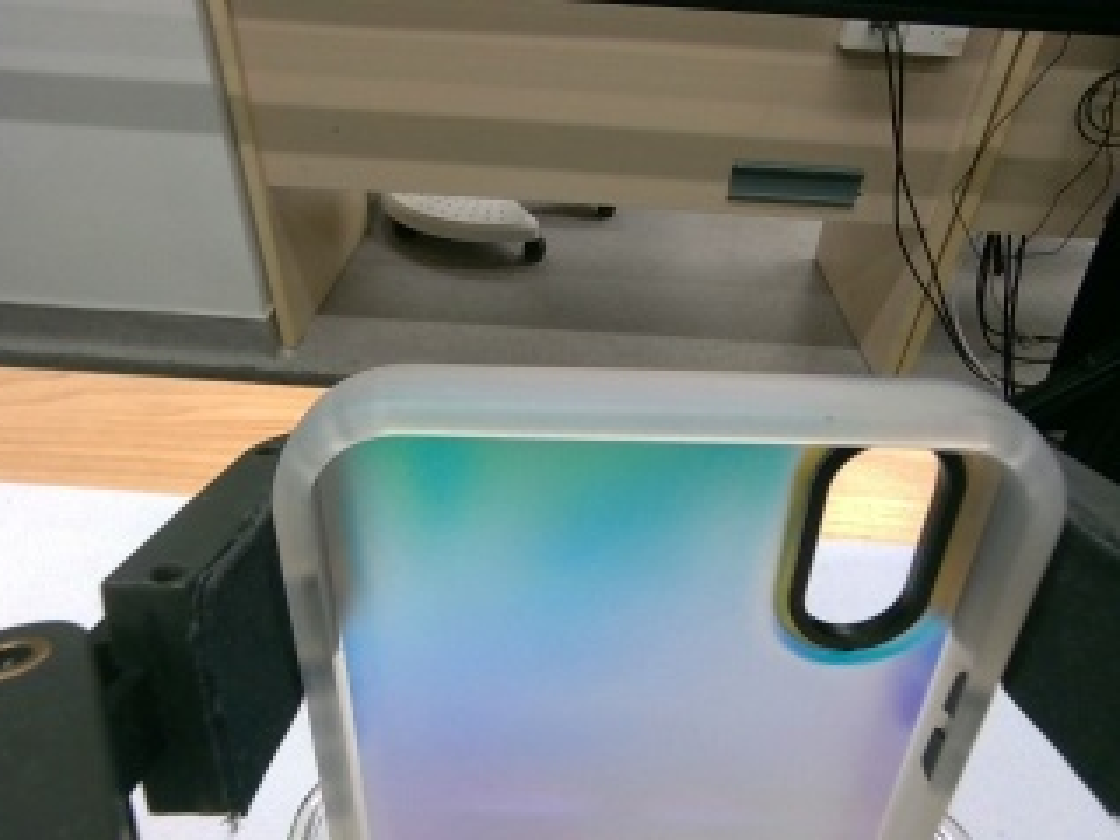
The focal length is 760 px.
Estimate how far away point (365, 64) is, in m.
1.17
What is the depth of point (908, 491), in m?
0.31
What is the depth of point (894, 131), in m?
1.14
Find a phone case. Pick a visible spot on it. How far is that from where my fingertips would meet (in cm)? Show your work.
Where the fingertips would meet: pixel (635, 463), depth: about 11.2 cm
Phone case: pixel (579, 680), depth: about 8.9 cm
Forward = object depth - fingertip depth = 8.9 - 11.2 = -2.3 cm
Right of the fingertips: about -0.8 cm
Down from the fingertips: about 2.4 cm
Straight-line distance = sqrt(forward^2 + right^2 + down^2) = sqrt((-2.3)^2 + (-0.8)^2 + 2.4^2) = 3.4 cm
